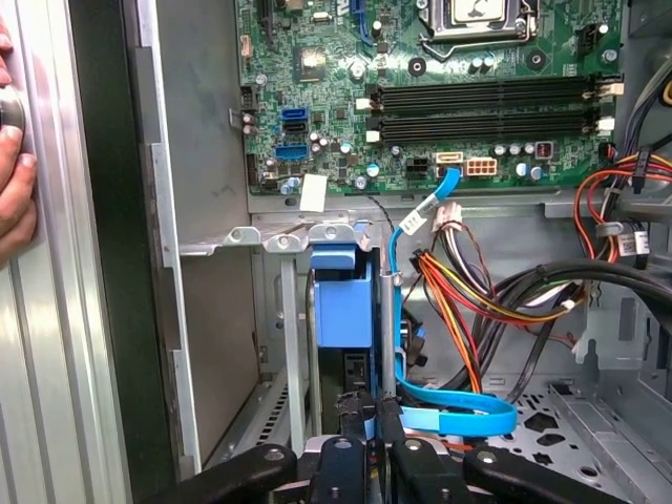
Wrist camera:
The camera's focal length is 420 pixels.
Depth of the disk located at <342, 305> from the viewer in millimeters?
160 mm

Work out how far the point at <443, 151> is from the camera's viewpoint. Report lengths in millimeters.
280 mm

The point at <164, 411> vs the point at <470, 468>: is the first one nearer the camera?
No

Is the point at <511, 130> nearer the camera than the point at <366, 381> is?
No

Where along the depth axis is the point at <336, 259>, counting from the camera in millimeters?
153 mm

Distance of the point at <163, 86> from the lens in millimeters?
146 mm

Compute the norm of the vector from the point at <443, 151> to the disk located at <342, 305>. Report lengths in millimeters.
165 mm

